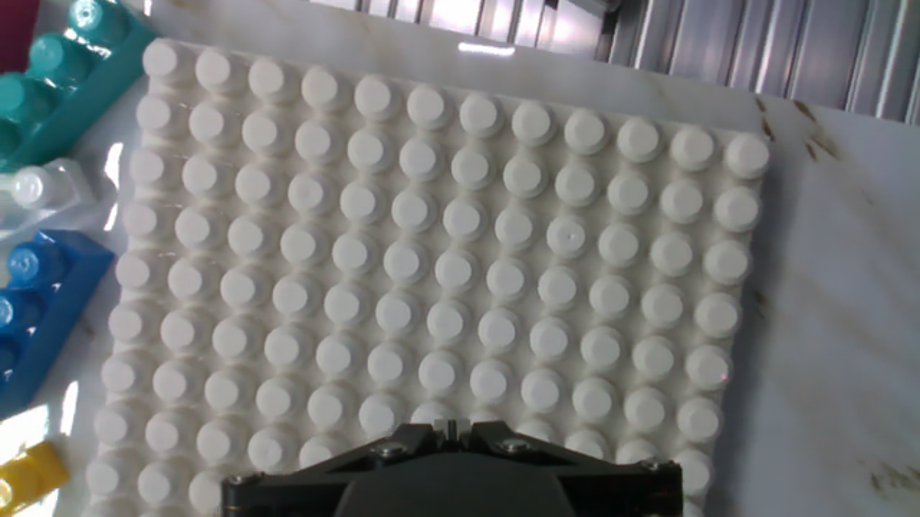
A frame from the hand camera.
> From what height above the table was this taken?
16.8 inches
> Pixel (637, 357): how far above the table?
1.4 inches
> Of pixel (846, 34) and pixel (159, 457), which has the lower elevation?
Pixel (846, 34)
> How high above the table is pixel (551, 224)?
1.4 inches
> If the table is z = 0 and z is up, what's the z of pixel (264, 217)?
1.3 inches
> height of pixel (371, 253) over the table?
1.4 inches
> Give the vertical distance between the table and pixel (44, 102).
1.9 inches
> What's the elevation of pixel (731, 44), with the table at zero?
0.0 inches
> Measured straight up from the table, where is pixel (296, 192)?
1.5 inches
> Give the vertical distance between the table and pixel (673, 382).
1.3 inches
